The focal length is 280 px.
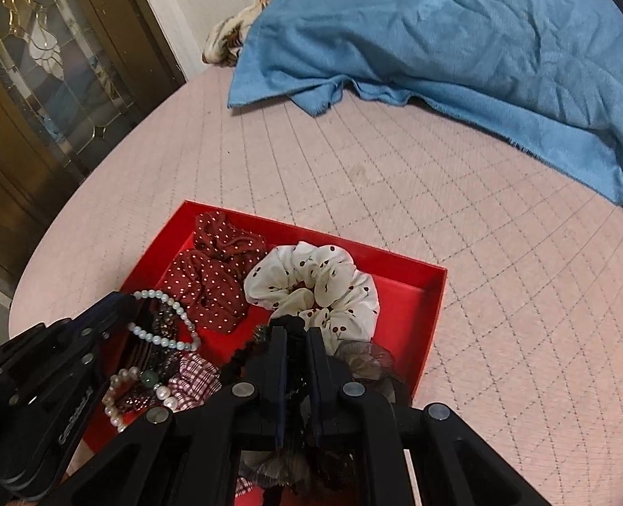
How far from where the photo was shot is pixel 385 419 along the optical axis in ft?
0.209

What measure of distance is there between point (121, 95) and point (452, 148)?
100.7 cm

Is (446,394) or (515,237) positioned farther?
(515,237)

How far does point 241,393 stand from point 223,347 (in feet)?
0.413

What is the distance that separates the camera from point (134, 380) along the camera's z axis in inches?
5.54

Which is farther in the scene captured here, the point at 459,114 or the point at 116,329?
the point at 459,114

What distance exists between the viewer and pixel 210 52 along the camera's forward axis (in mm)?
537

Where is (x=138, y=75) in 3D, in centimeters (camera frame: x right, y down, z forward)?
(-60.3, -64.9, 69.5)

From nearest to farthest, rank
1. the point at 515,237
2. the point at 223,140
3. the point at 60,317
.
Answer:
the point at 515,237
the point at 60,317
the point at 223,140

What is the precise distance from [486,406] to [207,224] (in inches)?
9.99

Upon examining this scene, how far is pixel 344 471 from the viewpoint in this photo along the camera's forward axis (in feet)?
0.320

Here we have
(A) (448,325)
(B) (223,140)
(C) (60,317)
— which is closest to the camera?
(A) (448,325)

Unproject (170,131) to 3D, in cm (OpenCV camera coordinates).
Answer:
(-25.5, -22.9, 42.8)

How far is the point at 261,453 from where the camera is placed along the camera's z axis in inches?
4.37

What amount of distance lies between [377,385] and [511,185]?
26.1 cm

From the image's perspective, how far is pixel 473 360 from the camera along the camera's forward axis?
161 mm

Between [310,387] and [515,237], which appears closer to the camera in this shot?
[310,387]

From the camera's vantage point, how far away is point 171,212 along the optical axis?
29.2 cm

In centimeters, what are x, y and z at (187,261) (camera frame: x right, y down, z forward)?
(-10.0, 0.6, 20.9)

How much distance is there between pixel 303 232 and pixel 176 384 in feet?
0.450

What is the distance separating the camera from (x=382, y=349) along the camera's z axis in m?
0.145

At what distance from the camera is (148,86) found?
2.467ft

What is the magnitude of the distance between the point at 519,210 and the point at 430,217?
0.105m
